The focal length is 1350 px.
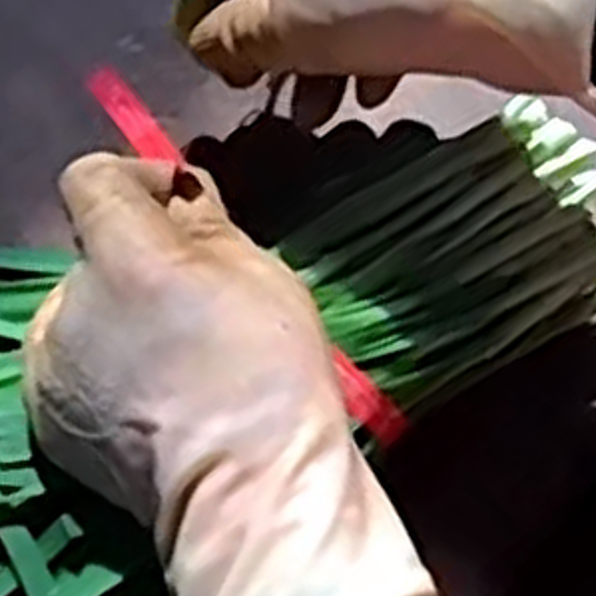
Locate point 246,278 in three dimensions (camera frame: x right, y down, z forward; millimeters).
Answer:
(-15, -6, 395)

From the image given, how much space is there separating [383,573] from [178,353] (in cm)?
8.1

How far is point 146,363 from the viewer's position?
1.231 feet

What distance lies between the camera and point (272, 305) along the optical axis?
39.1 cm

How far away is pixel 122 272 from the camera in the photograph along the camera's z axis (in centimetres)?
38.0

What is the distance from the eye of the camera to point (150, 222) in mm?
388

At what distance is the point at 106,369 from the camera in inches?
15.07

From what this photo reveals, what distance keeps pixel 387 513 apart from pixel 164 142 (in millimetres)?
170

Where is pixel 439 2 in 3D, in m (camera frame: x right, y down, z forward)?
(0.038, -0.078, 0.356)

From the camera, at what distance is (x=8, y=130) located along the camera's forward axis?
20.16 inches

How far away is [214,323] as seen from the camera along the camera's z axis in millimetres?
376

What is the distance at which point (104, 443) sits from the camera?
390 mm

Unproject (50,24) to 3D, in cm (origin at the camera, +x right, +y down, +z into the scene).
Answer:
(-9.5, -10.5, 52.3)

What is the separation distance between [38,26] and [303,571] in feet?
0.869

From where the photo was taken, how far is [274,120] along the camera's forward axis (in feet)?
1.651

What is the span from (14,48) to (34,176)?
0.054 metres
